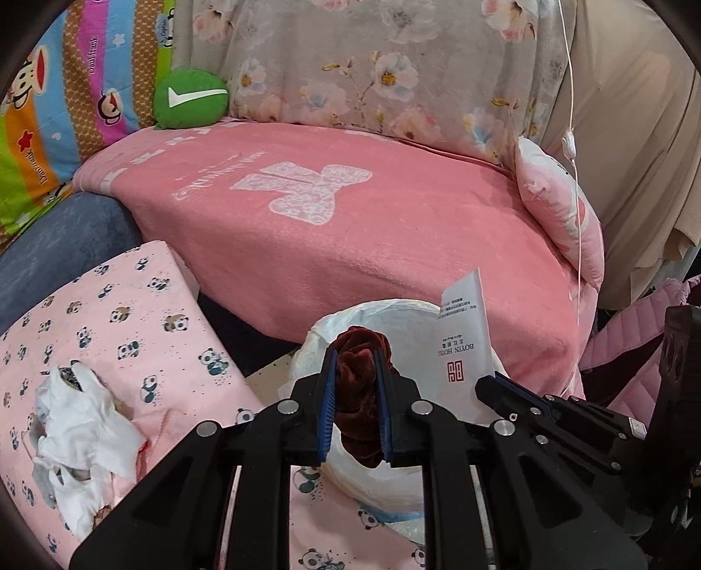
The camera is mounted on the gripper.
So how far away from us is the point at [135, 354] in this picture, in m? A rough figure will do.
It's about 0.22 meters away.
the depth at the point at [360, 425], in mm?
The depth is 101 millimeters.
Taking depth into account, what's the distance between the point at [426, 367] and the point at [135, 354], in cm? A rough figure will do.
My estimate is 40 centimeters.
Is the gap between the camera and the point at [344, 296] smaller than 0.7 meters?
yep
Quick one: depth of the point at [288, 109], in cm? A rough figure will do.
About 85 centimeters from the camera.
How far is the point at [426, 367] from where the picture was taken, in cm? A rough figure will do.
It's roughly 38 centimeters from the lens.
